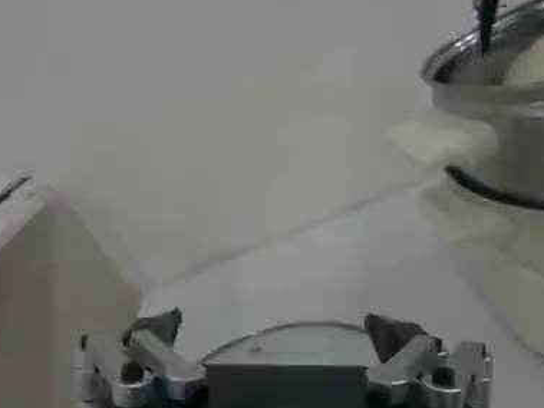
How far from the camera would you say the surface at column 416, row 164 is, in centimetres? 29.7 centimetres
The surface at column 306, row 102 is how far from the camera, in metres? 0.648 metres
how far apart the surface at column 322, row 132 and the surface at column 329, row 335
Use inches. 11.7 inches
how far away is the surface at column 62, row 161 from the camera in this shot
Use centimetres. 65.1 centimetres
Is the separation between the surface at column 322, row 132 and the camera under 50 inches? yes
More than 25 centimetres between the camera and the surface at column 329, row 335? yes
